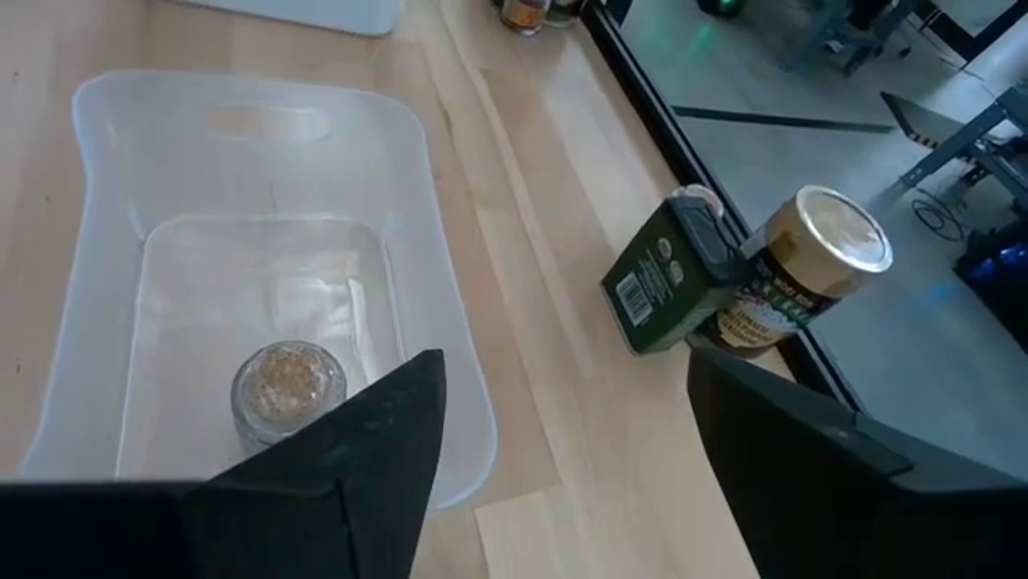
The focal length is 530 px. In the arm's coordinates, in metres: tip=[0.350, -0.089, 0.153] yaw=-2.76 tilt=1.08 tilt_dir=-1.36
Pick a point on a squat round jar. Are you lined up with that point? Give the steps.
Squat round jar: pixel (288, 386)
Going straight down, the gripper lands at: (475, 489)
Offset right in the picture: about -0.064 m
Offset up in the picture: about 0.034 m
Picture right, in the arm's axes = (cos(yaw), sin(yaw)) = (cos(-2.76), sin(-2.76)) = (-0.928, -0.372)
Picture up, in the arm's axes = (-sin(yaw), cos(yaw)) = (0.372, -0.928)
Move = offset right * picture right + offset up * picture up = -0.064 * (-0.928, -0.372) + 0.034 * (0.372, -0.928) = (0.072, -0.008) m
Target = tip + move = (0.350, -0.089) + (0.072, -0.008) = (0.422, -0.097) m
Length of the move = sqrt(0.072^2 + (-0.008)^2) = 0.072 m
Lined up (within 0.02 m)? 0.072 >= 0.02, so no
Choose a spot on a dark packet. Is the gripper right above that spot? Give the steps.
Dark packet: pixel (659, 288)
Going straight down, the gripper lands at: (475, 489)
Offset right in the picture: about 0.110 m
Offset up in the picture: about 0.134 m
Picture right, in the arm's axes = (cos(yaw), sin(yaw)) = (cos(-2.76), sin(-2.76)) = (-0.928, -0.372)
Picture up, in the arm's axes = (-sin(yaw), cos(yaw)) = (0.372, -0.928)
Move = offset right * picture right + offset up * picture up = 0.110 * (-0.928, -0.372) + 0.134 * (0.372, -0.928) = (-0.052, -0.165) m
Target = tip + move = (0.350, -0.089) + (-0.052, -0.165) = (0.298, -0.254) m
Length of the move = sqrt((-0.052)^2 + (-0.165)^2) = 0.173 m
Lined up (within 0.02 m)? 0.173 >= 0.02, so no
